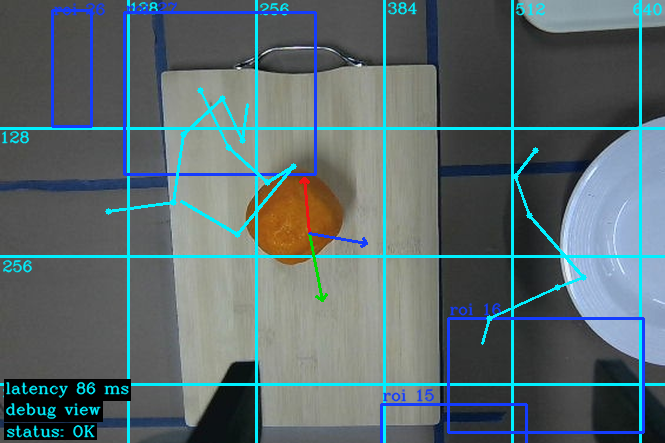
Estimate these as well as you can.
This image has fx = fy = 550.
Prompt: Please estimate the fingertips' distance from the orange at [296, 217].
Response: Roughly 10.9 in

